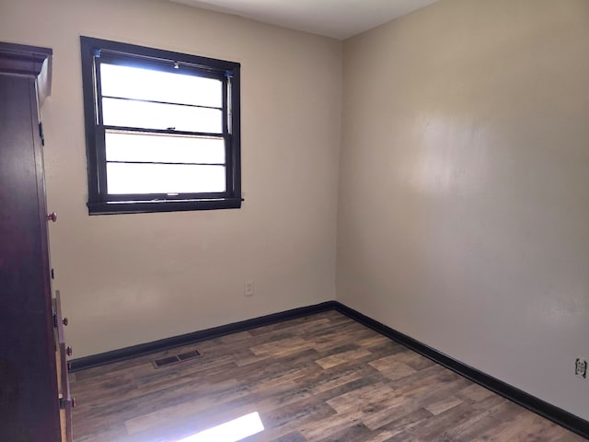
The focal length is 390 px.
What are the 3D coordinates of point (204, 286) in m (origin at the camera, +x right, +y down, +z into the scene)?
(-0.69, 0.51, 2.99)

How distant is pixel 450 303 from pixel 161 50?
260cm

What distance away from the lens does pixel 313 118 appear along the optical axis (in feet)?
11.0

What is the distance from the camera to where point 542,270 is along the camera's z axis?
2.13m

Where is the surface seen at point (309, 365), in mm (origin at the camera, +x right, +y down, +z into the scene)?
(104, 990, 2664)

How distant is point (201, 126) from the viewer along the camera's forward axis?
289 cm

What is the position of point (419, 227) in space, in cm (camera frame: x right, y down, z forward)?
(91, 5, 281)

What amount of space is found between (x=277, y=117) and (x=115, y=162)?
1284mm

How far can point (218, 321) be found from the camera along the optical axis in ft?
10.1

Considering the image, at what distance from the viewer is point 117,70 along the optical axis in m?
2.55

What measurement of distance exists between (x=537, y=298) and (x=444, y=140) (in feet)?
3.69

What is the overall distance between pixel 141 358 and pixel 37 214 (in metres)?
1.92

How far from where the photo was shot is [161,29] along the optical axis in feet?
8.53

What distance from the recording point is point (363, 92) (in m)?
3.23

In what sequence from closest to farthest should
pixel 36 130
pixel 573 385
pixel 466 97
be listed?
pixel 36 130
pixel 573 385
pixel 466 97

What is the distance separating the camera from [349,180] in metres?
3.45

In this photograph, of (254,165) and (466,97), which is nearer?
(466,97)

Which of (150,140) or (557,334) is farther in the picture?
(150,140)

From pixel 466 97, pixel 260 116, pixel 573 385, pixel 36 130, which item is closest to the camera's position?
pixel 36 130

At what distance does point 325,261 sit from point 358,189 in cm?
76

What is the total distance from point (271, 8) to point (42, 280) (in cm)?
237

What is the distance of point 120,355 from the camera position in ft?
8.81

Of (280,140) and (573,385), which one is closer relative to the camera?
(573,385)
